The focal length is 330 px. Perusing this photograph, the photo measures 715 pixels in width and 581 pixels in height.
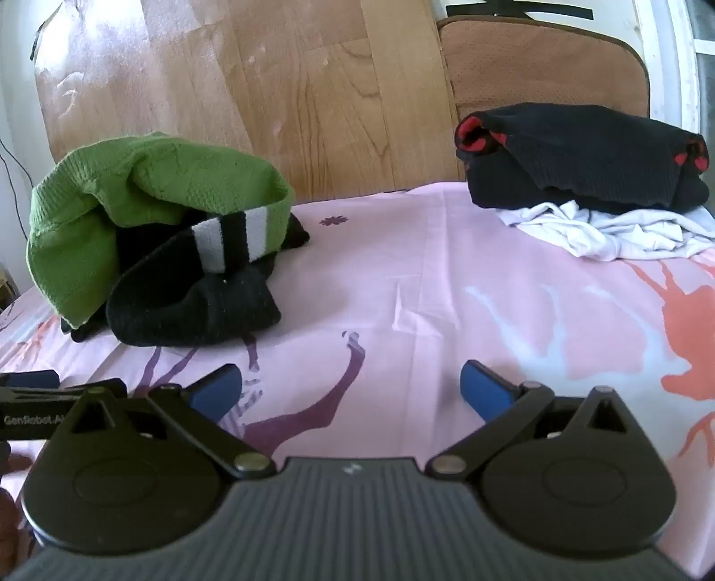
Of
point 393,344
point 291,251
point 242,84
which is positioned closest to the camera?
point 393,344

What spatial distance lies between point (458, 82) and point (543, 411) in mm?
446

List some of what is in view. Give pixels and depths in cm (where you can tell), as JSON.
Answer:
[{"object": "black sleeve", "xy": [192, 313]}, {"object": "crumpled white cloth", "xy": [603, 233]}, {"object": "sheet", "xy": [402, 291], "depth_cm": 20.3}, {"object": "brown cushion", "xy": [536, 63], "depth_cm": 33.2}]

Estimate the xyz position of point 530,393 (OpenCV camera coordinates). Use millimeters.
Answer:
(49, 27, 84)

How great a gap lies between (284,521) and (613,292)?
8.29 inches

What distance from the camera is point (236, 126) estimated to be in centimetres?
42.5

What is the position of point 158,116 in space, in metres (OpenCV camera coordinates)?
(-0.346, -0.312, 0.419)

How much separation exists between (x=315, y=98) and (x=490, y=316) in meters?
0.394

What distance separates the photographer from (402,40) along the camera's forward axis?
34.5cm

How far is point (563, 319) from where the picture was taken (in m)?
0.153

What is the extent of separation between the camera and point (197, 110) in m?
0.413

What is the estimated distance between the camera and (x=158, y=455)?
5.2 centimetres

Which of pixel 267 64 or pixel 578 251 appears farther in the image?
pixel 267 64

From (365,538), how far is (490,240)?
0.246 metres

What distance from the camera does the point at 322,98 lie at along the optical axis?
396mm

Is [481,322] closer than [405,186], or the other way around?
[481,322]

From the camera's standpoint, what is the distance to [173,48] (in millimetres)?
355

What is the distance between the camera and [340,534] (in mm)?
39
